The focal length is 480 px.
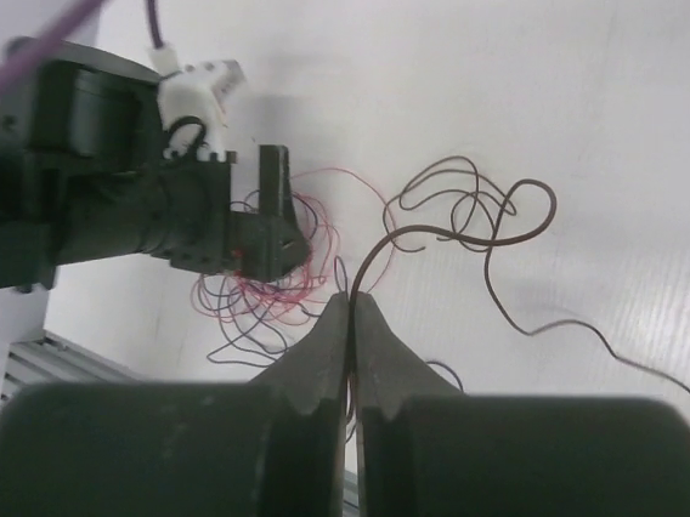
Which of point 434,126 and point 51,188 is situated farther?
point 434,126

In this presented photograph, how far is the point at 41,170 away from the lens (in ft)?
0.76

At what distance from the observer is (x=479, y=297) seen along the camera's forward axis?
14.27 inches

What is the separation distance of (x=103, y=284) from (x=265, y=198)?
0.31 metres

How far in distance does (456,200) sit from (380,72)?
0.14 m

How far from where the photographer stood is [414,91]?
0.40 m

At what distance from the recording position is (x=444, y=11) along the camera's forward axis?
15.49 inches

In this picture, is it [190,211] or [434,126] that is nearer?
[190,211]

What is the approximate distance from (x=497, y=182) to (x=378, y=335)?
0.29m

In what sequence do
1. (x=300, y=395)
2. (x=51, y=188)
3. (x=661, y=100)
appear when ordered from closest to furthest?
(x=300, y=395) → (x=51, y=188) → (x=661, y=100)

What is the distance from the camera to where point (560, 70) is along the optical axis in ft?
1.14

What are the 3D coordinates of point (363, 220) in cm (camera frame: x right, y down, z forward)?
(1.7, -3.4, 41.3)

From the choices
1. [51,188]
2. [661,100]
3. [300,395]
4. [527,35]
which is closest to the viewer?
[300,395]

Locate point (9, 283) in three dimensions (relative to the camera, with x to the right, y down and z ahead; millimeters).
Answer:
(-166, 12, 236)

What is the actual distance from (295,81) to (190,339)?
0.919ft

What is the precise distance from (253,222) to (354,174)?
0.371 ft

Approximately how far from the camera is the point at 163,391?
36 millimetres

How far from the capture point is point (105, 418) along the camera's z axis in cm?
3.4

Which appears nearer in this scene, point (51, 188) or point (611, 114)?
point (51, 188)

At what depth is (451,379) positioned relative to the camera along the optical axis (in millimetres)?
367

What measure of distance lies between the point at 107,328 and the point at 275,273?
0.997 ft

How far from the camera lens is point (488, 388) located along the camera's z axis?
0.35m

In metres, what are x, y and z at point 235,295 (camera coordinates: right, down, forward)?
(-0.107, 0.036, 0.470)
